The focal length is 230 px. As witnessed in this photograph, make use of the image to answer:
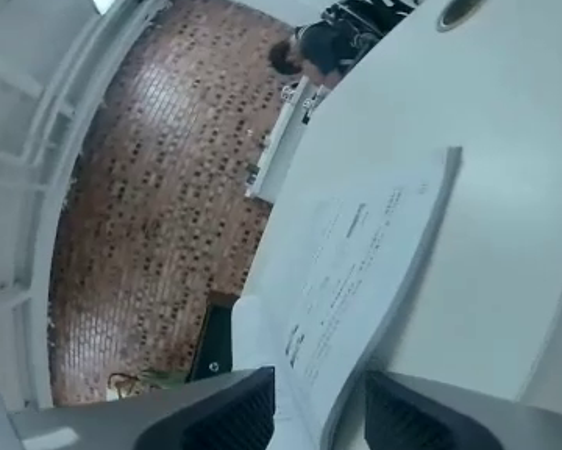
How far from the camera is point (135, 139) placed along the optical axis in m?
1.956

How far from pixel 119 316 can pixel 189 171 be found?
4.974 feet

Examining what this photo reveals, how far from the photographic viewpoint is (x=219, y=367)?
16.11 inches

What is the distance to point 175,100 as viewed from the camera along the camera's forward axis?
6.562 feet

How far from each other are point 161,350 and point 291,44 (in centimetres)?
271.8

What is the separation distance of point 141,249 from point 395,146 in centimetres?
230.0

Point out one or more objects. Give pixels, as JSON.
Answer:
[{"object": "book", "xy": [356, 238]}]

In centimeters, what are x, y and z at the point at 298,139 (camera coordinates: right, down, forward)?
(12.5, -64.7, 176.0)

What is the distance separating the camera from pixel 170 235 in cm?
205.7

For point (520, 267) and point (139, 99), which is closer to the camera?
point (520, 267)

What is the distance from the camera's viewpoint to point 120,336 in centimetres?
199.1

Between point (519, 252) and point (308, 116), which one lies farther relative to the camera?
point (308, 116)

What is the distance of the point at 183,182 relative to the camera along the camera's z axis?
2.056 m

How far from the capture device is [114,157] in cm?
193.0

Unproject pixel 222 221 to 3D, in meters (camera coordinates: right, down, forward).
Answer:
(-0.527, -0.040, 2.134)

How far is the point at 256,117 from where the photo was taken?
7.028 ft

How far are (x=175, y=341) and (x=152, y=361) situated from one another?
366mm
